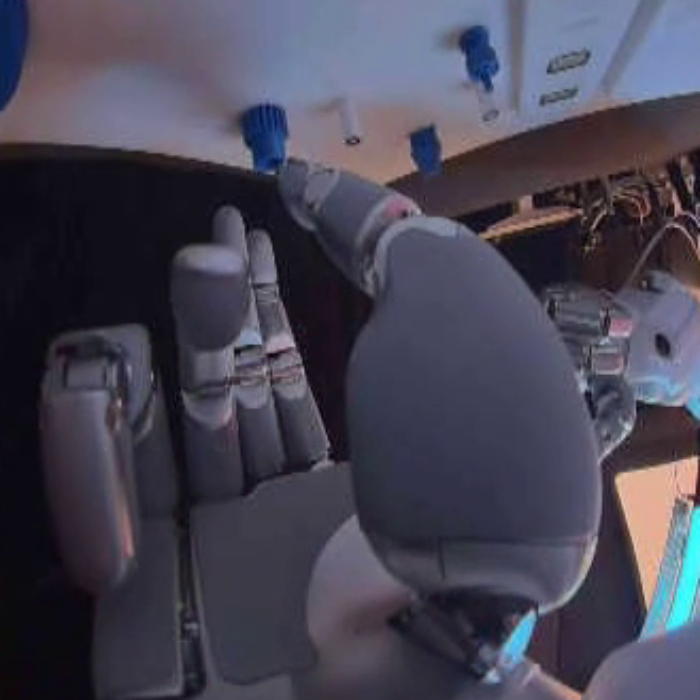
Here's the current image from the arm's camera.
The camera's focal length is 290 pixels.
What's the camera depth reading for pixel (326, 86)? -> about 10.7 centimetres
Pixel (181, 67) vs pixel (222, 160): is the first one nearer the camera? True or false? -> true
Estimate how far from the lens pixel (428, 11) is. -> about 7.2 centimetres
camera to pixel (228, 67) distance pls -> about 7.9 centimetres
How much distance separates the camera from pixel (360, 11)? -> about 6.9 centimetres
